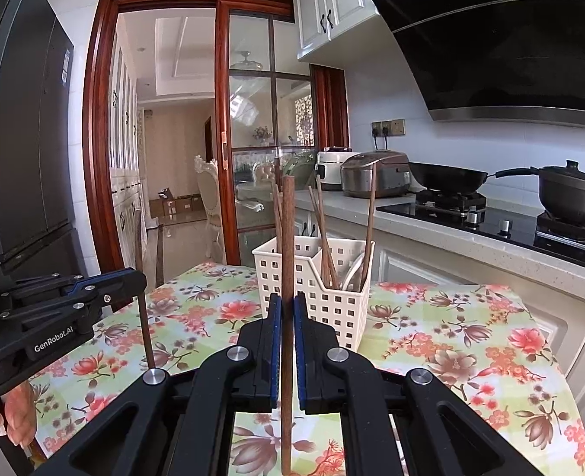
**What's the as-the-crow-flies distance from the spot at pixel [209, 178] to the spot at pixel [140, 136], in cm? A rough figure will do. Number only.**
323

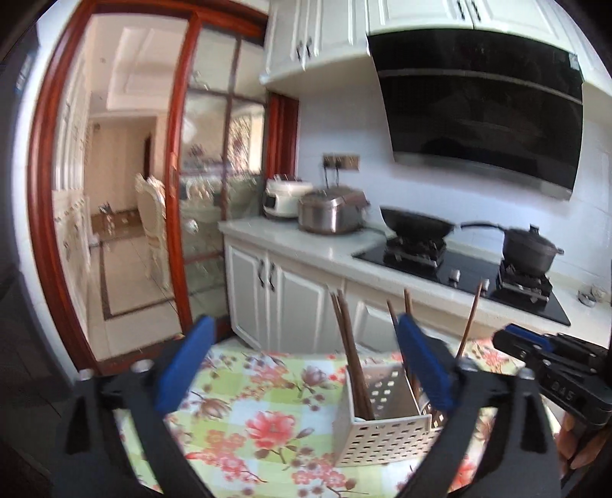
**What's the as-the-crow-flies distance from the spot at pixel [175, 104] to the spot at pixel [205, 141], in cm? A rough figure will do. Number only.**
30

